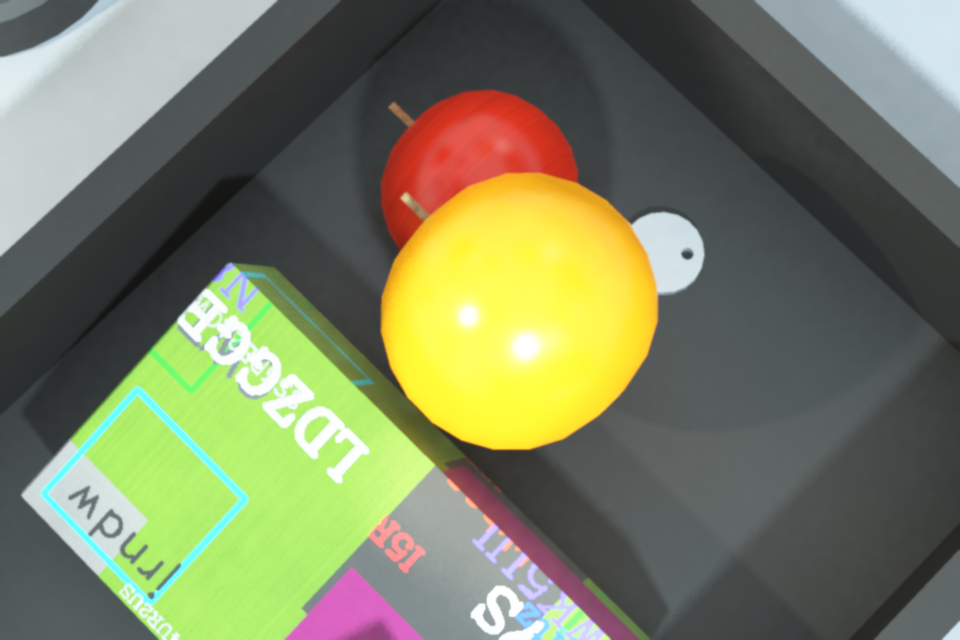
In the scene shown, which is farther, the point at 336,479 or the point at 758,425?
the point at 758,425

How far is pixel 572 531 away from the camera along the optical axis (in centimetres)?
65.7

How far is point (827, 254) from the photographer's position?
26.65 inches

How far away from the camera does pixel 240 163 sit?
66.1 cm

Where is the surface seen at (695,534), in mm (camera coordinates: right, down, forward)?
(66, 66, 657)

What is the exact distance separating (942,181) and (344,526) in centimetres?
19.6

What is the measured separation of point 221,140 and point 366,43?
0.07 meters

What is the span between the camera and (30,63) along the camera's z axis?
2.277ft

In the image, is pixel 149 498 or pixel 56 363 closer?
pixel 149 498

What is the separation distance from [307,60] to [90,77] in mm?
94

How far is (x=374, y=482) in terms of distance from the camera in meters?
0.60

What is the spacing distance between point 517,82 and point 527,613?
0.19m

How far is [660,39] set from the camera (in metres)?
0.67

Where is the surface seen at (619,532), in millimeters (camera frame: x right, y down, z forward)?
(43, 65, 657)

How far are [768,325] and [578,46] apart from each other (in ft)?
0.36

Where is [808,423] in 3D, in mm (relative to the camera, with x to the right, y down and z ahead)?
(102, 32, 665)

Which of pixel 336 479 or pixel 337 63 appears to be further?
pixel 337 63

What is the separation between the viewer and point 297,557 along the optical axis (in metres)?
0.60

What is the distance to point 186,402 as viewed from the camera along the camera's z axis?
0.61 m

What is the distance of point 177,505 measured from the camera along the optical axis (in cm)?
61.1

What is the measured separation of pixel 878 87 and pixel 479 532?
0.21 meters
